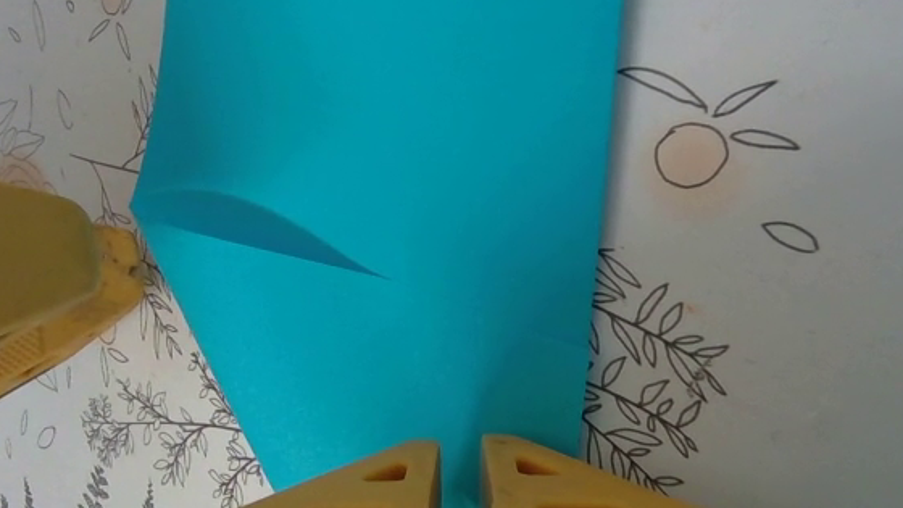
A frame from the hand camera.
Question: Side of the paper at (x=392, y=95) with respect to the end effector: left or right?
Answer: left

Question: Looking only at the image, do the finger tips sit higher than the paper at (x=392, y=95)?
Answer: no

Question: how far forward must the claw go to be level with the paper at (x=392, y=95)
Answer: 30 mm

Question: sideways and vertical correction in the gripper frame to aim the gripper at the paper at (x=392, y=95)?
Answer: 11 mm to the left, 48 mm up

